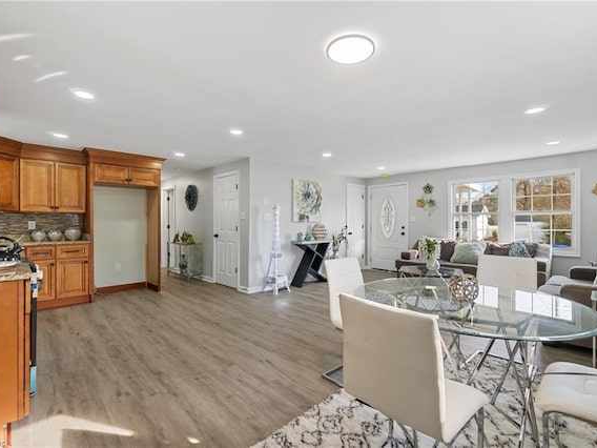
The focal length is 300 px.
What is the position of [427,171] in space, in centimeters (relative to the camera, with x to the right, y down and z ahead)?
(280, -113, 654)

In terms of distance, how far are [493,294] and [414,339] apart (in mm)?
1579

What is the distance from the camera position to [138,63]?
208 cm

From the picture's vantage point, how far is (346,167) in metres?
6.08

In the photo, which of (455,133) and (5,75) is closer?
(5,75)

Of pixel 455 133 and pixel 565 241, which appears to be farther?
pixel 565 241

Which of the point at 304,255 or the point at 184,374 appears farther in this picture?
the point at 304,255

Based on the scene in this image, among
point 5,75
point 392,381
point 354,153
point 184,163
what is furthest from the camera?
point 184,163

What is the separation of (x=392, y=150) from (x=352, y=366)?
3884mm

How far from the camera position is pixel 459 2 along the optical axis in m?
1.46

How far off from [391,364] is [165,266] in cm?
775

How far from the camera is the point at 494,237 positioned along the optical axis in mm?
5674

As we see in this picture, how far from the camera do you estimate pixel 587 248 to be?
15.3 feet

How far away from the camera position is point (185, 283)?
6030 millimetres

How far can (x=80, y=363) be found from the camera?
268 cm

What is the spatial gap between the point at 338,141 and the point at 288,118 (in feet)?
3.70

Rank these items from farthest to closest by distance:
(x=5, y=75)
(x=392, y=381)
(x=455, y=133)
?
(x=455, y=133) > (x=5, y=75) > (x=392, y=381)

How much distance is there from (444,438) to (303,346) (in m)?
1.98

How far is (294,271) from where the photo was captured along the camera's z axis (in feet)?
19.1

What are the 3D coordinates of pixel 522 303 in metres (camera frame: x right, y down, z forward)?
(1.53, 0.54, 2.03)

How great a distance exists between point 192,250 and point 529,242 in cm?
632

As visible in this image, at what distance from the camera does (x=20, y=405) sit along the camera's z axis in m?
1.88

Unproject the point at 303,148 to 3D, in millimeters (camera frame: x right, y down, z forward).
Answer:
(75, -1118, 4531)
